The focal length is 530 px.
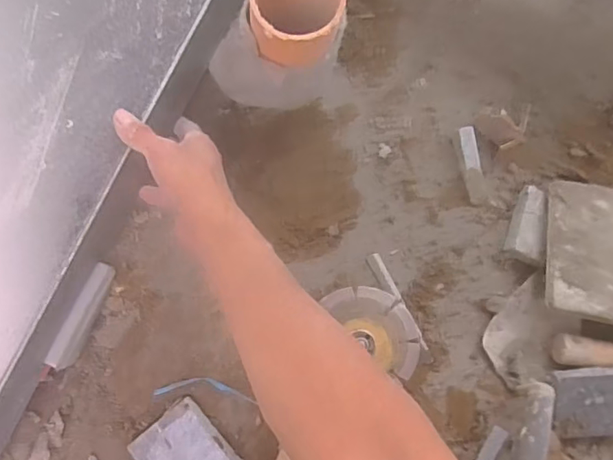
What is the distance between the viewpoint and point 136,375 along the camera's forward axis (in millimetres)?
578

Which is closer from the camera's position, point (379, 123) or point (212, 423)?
point (212, 423)

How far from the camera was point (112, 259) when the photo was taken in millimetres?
549

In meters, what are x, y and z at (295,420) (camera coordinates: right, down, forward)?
(-0.008, 0.123, 0.332)

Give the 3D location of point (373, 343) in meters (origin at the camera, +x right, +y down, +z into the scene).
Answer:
(0.062, 0.107, 0.491)

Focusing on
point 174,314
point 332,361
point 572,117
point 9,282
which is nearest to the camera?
point 332,361

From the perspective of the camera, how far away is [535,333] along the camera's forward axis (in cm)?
60.6

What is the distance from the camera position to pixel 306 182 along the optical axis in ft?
2.05

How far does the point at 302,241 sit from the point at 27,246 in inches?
11.07

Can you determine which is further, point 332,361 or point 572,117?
point 572,117

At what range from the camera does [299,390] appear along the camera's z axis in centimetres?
33.9

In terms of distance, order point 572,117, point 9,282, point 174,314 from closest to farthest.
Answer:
point 9,282 < point 174,314 < point 572,117

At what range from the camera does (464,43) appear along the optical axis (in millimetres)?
657

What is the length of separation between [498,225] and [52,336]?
1.646ft

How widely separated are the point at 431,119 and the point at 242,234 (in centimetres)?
31.6

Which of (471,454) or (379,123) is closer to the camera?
(471,454)

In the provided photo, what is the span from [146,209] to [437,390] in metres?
0.37

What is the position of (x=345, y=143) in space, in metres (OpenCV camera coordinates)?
(0.043, -0.098, 0.626)

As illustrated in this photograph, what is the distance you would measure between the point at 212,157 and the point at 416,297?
0.28 m

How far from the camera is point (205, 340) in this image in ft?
1.93

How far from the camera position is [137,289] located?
56.4 centimetres

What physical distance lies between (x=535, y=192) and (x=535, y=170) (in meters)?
0.04

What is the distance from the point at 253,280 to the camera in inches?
15.84
